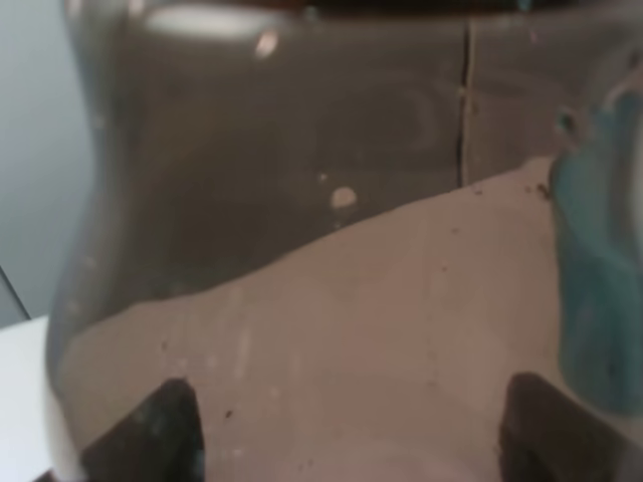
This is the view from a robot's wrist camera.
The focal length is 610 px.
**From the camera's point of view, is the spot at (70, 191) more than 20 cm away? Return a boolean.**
True

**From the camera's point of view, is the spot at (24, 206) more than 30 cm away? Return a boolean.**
True

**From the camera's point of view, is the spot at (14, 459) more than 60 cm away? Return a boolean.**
False

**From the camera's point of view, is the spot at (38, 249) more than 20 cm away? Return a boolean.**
True

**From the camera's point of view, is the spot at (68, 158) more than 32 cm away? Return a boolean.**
True

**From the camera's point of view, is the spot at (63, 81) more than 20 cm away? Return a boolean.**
True

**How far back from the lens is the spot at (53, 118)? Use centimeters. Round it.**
Around 43 cm.

